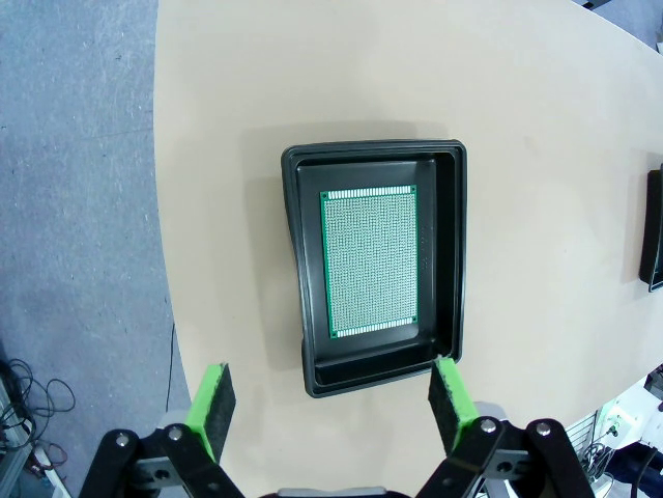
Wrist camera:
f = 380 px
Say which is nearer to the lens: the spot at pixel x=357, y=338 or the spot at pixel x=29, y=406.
The spot at pixel x=357, y=338.

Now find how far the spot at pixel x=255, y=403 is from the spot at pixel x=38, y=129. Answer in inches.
Approx. 46.0in.

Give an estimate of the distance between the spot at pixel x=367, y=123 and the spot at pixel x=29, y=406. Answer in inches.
Approx. 63.1in.

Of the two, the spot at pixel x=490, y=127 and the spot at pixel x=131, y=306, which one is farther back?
The spot at pixel x=131, y=306.

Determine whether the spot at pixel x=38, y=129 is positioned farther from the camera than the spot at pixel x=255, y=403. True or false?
True.

